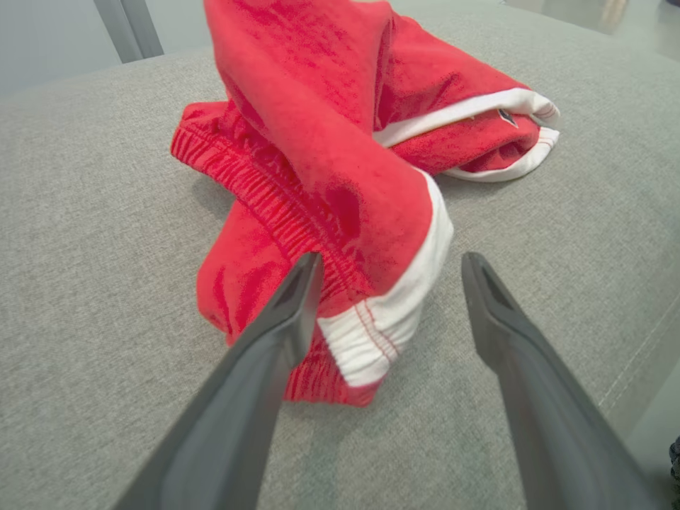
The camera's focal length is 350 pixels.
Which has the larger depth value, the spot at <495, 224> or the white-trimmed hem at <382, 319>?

spot at <495, 224>

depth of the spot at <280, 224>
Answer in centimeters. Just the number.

13.0

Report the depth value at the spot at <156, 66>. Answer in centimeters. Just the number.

32.3

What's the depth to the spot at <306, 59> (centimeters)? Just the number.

12.5

